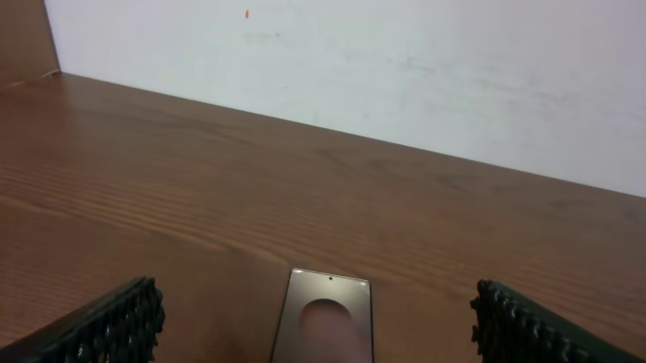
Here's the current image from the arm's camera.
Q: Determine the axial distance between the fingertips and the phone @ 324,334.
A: 11.4 centimetres
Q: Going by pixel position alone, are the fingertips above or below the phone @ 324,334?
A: above
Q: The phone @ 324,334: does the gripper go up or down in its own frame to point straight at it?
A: down
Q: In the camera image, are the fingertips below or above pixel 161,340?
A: above
